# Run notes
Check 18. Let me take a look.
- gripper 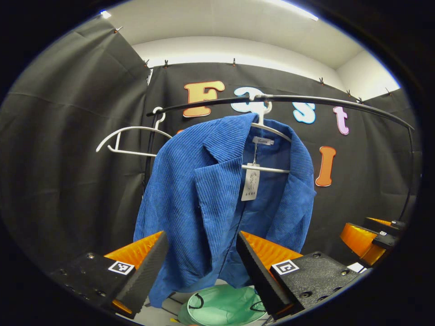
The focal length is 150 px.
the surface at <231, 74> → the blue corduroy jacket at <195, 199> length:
102.6cm.
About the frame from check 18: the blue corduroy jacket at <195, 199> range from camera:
22.6cm.
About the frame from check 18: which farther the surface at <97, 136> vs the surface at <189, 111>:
The surface at <189, 111>.
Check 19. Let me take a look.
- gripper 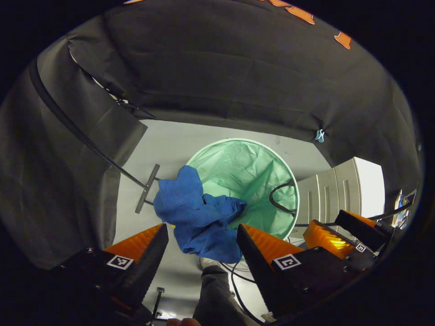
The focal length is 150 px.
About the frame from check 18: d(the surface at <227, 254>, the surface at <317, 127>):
95.6cm.
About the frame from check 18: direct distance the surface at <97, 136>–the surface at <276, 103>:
106.1cm.
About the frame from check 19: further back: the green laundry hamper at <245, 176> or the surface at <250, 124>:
The surface at <250, 124>.
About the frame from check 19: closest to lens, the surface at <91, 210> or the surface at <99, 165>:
The surface at <91, 210>.
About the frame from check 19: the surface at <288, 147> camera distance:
112.8cm.
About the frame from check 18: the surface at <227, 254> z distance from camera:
36.4cm.
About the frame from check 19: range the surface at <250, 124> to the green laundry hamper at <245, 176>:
55.3cm.
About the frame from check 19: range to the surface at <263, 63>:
54.4cm.
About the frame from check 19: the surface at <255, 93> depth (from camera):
74.9cm.
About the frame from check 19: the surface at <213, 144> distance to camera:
40.7cm.
